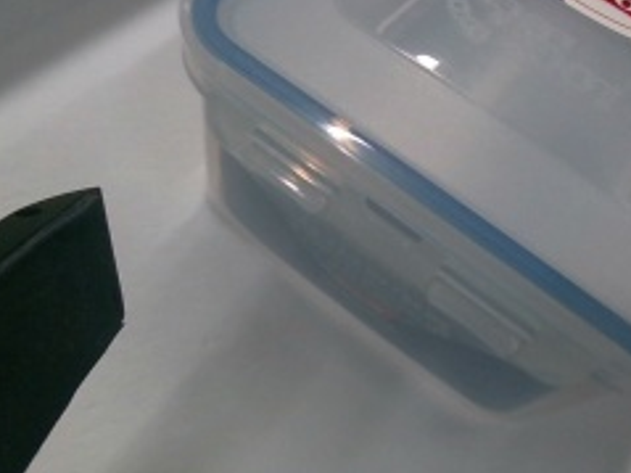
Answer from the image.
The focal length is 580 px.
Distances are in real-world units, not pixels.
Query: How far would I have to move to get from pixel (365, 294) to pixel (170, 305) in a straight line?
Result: 52mm
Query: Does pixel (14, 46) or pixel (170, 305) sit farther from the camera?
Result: pixel (14, 46)
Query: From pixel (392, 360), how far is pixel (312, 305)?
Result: 26mm
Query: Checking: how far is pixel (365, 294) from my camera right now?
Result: 160mm
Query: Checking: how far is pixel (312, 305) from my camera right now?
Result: 158mm
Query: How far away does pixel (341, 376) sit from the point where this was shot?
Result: 149mm
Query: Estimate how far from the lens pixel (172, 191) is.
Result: 168mm
